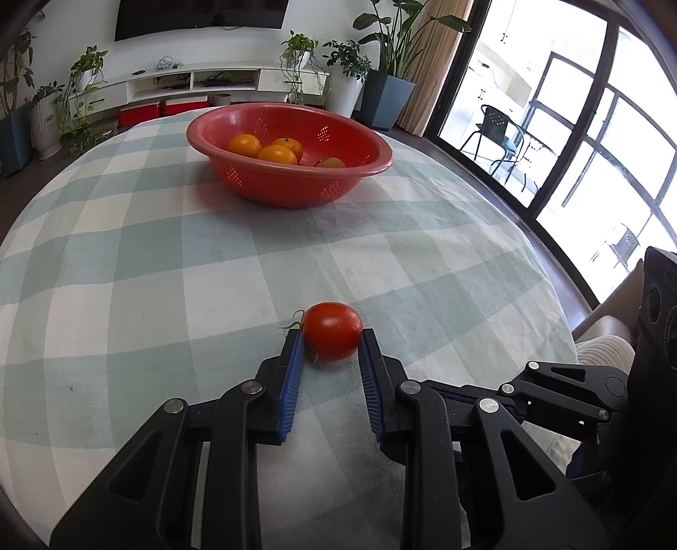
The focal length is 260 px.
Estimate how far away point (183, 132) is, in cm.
29.2
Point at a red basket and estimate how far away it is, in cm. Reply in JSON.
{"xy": [292, 186], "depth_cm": 18.0}
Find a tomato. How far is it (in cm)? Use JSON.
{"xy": [332, 330], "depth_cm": 12.1}
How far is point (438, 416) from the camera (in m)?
0.06
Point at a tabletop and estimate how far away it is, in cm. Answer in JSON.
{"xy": [169, 262], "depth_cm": 15.2}
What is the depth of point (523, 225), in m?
1.67
